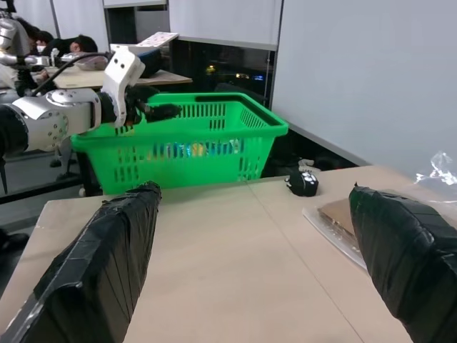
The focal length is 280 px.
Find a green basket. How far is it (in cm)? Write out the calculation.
Location: (211, 148)
Endpoints: (76, 150), (287, 128)
Size in the image = √((287 - 76)² + (150 - 128)²) = 212 px
Physical size ≈ 39.2 cm
Depth = focal length · physical size / size in the image = 280 · 39.2 / 212 = 51.8 cm
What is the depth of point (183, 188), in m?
0.573
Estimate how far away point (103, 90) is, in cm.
43.8
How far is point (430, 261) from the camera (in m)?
0.062
